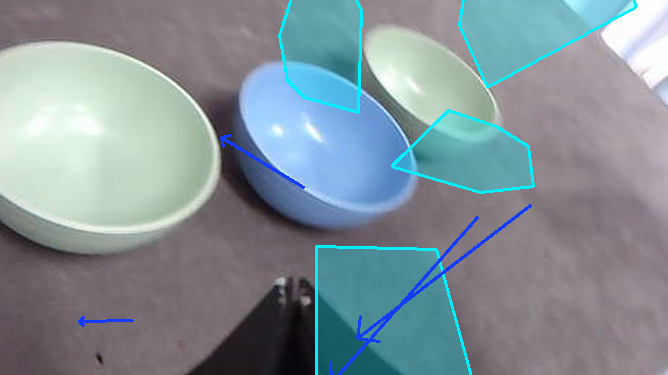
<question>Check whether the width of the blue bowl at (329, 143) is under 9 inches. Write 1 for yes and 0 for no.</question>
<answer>1</answer>
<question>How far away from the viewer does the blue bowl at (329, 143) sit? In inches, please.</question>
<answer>~19.7 inches</answer>
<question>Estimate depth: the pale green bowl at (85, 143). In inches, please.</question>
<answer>~15.8 inches</answer>
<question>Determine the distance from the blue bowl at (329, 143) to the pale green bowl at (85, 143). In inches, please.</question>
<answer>~7.4 inches</answer>
